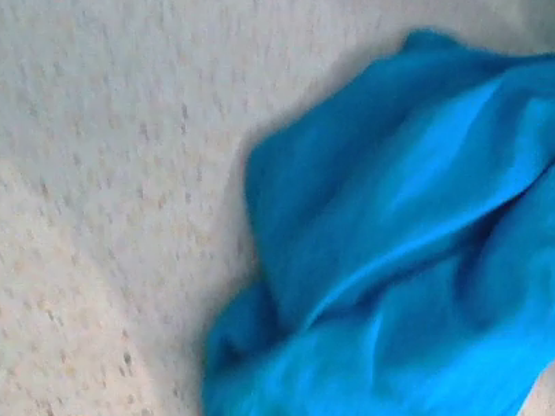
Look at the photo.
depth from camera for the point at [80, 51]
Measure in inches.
About 12.0 inches
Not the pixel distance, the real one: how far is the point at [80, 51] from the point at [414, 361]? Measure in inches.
About 9.6 inches
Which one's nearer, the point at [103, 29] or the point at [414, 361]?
The point at [414, 361]
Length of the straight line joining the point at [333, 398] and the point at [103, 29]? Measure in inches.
About 9.3 inches
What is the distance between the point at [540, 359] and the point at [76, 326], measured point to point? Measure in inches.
About 9.9 inches
